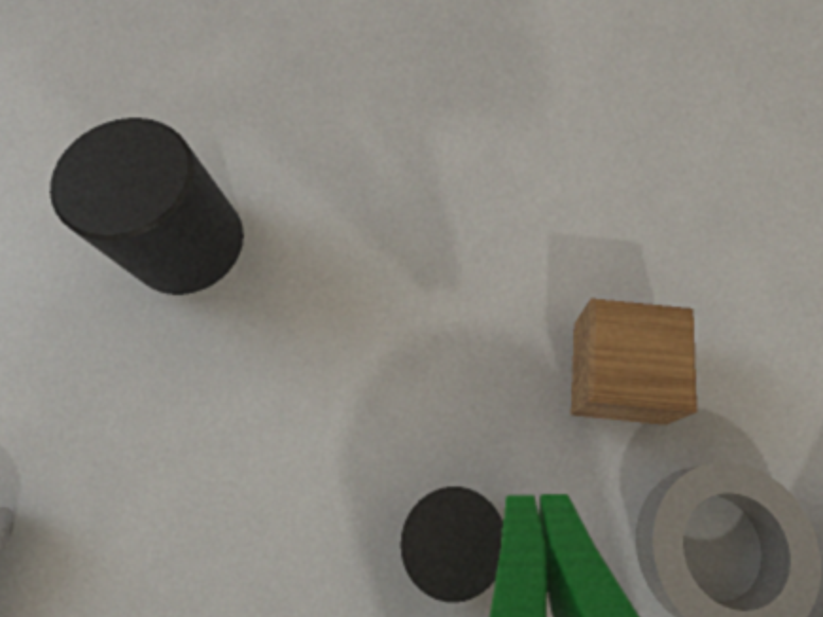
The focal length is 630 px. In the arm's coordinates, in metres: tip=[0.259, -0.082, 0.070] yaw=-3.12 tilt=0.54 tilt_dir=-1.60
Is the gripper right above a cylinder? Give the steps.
Cylinder: pixel (453, 544)
Where the gripper would land: (506, 520)
Error right in the picture ≈ -0.017 m
Error up in the picture ≈ -0.006 m
Picture right, in the arm's axes = (cos(yaw), sin(yaw)) = (cos(-3.12), sin(-3.12)) = (-1.000, -0.022)
Picture up, in the arm's axes = (-sin(yaw), cos(yaw)) = (0.022, -1.000)
Move = error right * picture right + error up * picture up = -0.017 * (-1.000, -0.022) + (-0.006) * (0.022, -1.000) = (0.017, 0.006) m
New position = tip + move = (0.259, -0.082) + (0.017, 0.006) = (0.276, -0.076) m
Length of the move = sqrt(0.017^2 + 0.006^2) = 0.018 m
Lined up (within 0.02 m)? 0.018 < 0.02, so yes
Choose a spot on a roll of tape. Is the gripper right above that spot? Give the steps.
Roll of tape: pixel (780, 555)
Where the gripper would land: (506, 520)
Error right in the picture ≈ 0.083 m
Error up in the picture ≈ -0.011 m
Picture right, in the arm's axes = (cos(yaw), sin(yaw)) = (cos(-3.12), sin(-3.12)) = (-1.000, -0.022)
Picture up, in the arm's axes = (-sin(yaw), cos(yaw)) = (0.022, -1.000)
Move = error right * picture right + error up * picture up = 0.083 * (-1.000, -0.022) + (-0.011) * (0.022, -1.000) = (-0.083, 0.009) m
New position = tip + move = (0.259, -0.082) + (-0.083, 0.009) = (0.176, -0.073) m
Length of the move = sqrt((-0.083)^2 + 0.009^2) = 0.083 m
Lined up (within 0.02 m)? 0.083 >= 0.02, so no
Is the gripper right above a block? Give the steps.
Block: pixel (634, 362)
Where the gripper would land: (506, 520)
Error right in the picture ≈ 0.039 m
Error up in the picture ≈ 0.045 m
Picture right, in the arm's axes = (cos(yaw), sin(yaw)) = (cos(-3.12), sin(-3.12)) = (-1.000, -0.022)
Picture up, in the arm's axes = (-sin(yaw), cos(yaw)) = (0.022, -1.000)
Move = error right * picture right + error up * picture up = 0.039 * (-1.000, -0.022) + 0.045 * (0.022, -1.000) = (-0.038, -0.046) m
New position = tip + move = (0.259, -0.082) + (-0.038, -0.046) = (0.221, -0.128) m
Length of the move = sqrt((-0.038)^2 + (-0.046)^2) = 0.060 m
Lined up (within 0.02 m)? 0.060 >= 0.02, so no
